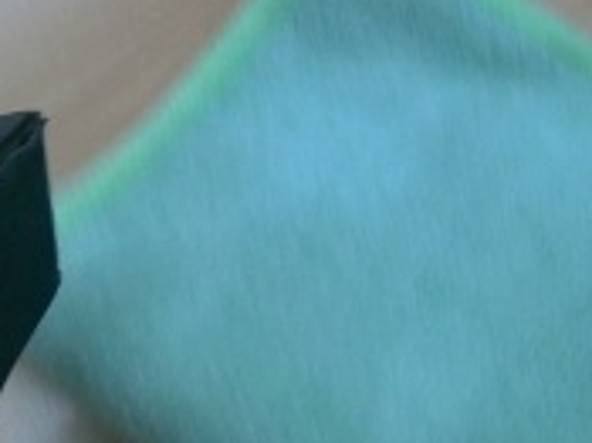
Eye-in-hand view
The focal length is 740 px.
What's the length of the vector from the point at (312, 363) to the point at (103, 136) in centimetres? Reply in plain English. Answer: A string stretched from the point at (312, 363) to the point at (103, 136) would measure 6.5 cm.
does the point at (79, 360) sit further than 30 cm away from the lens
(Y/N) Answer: N
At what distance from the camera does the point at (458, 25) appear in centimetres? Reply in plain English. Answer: The camera sees the point at (458, 25) at a depth of 17.9 cm.
